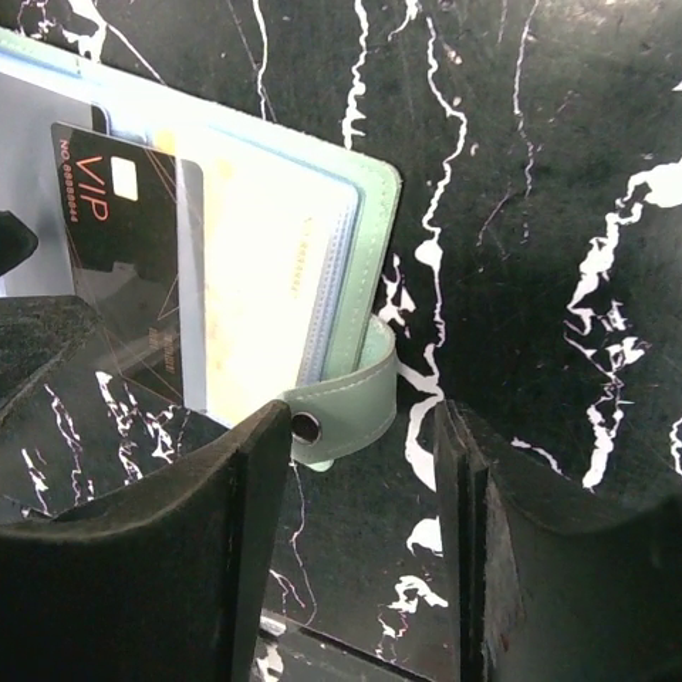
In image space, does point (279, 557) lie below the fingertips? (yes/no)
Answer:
Yes.
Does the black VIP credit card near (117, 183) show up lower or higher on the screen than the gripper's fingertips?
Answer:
Higher.
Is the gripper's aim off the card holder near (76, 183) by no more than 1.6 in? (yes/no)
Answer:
No.
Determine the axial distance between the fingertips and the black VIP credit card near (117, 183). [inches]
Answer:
Around 2.3 in.
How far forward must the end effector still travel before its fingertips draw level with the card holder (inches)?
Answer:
Around 2.5 in.
